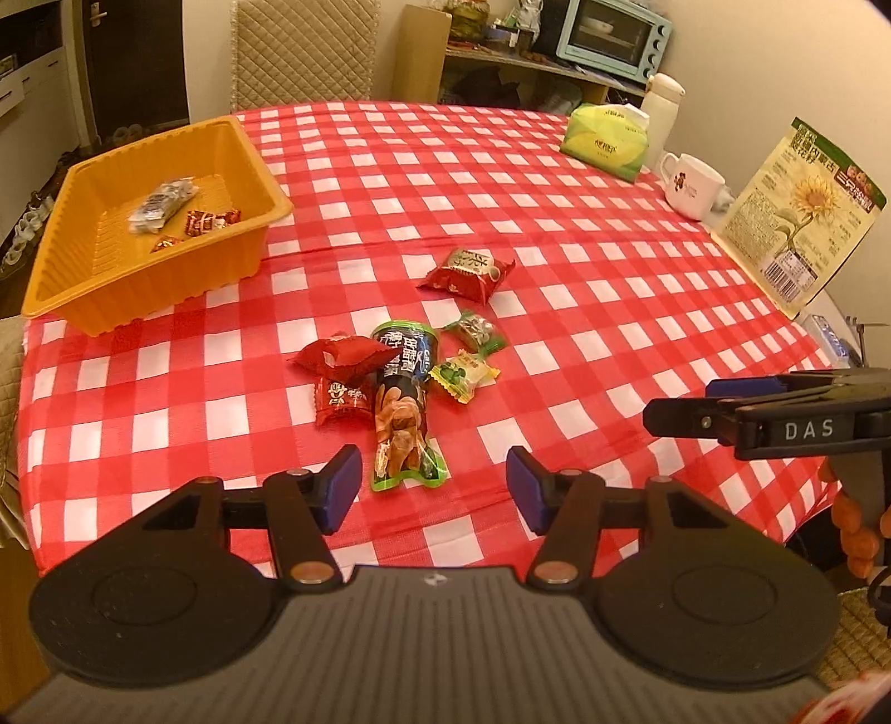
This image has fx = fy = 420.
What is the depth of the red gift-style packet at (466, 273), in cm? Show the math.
Physical size ≈ 3.7 cm
Edges: (461, 296), (472, 252)
Size in pixels = √((472 - 461)² + (296 - 252)²) = 45 px
Distance = focal length × physical size / size in pixels = 420 × 3.7 / 45 = 34.5 cm
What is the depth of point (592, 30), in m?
1.009
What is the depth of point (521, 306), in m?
0.344
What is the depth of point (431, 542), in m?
0.211
